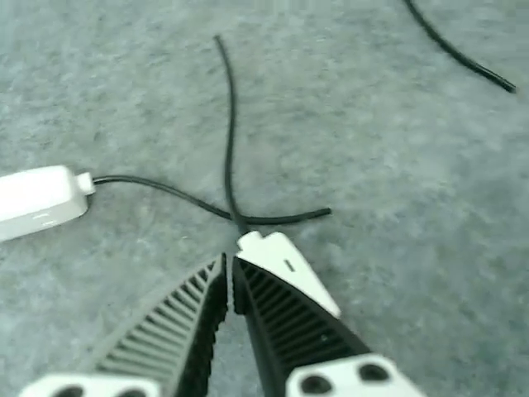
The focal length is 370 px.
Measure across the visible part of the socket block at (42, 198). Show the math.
True size ≈ 3.2 cm
Opposite edges: (34, 169), (51, 227)
Size in pixels = √((51 − 34)² + (227 − 169)²) = 60 px
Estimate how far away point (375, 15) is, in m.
0.264
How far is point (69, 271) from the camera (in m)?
0.190
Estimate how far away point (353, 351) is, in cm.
8.2
